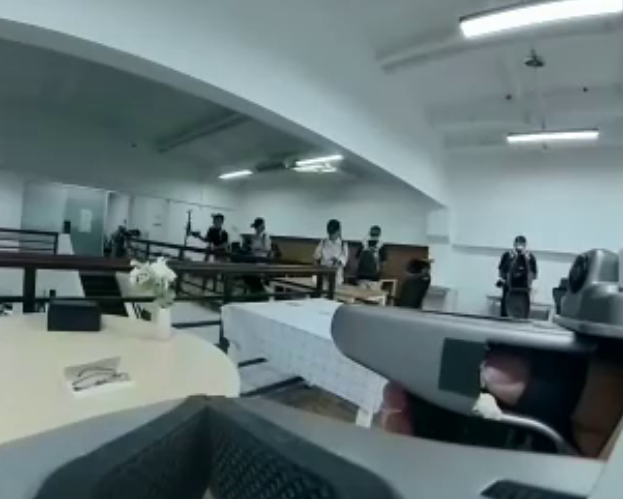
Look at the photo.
Prompt: Along the viewing direction, how far away is the spot at (433, 373)? Tell me briefly.
Response: I'd say 0.13 m.

Prompt: The spot at (429, 371) is it farther from camera than the spot at (67, 129)?
Response: No.

Prompt: Depth of the spot at (87, 160) from the viewer? Tell me briefly.
Response: Approximately 4.53 m.

